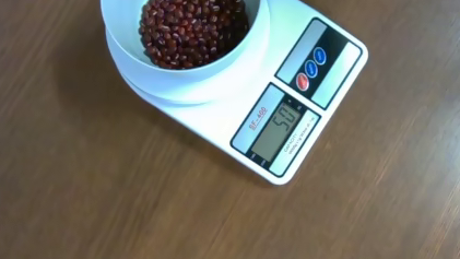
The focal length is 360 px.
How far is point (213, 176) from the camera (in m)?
0.330
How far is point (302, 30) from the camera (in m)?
0.321
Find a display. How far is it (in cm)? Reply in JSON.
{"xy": [283, 122], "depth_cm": 31.5}
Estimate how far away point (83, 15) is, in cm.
35.0
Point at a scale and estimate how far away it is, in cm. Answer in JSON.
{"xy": [287, 84], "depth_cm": 31.7}
